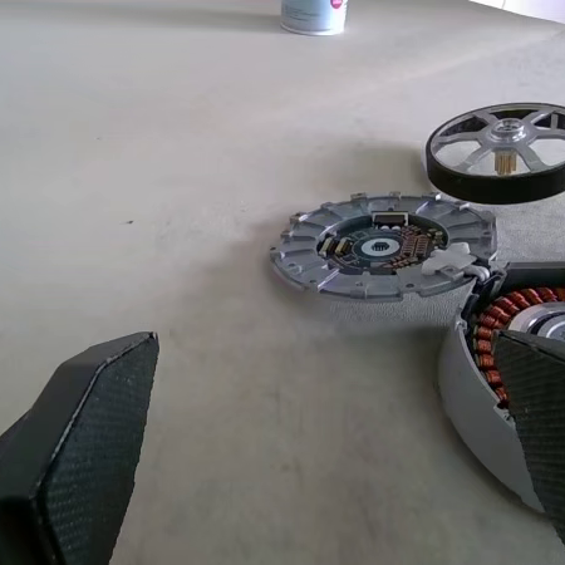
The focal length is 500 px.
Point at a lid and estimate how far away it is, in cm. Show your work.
Location: (386, 247)
Edges: (274, 246), (495, 246)
Span in pixels = 495 - 274 = 221 px
True span ≈ 8.3 cm
Depth = focal length · true span / span in pixels = 500 · 8.3 / 221 = 18.8 cm
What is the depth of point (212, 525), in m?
0.125
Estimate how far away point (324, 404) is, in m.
0.153
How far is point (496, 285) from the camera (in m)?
0.155
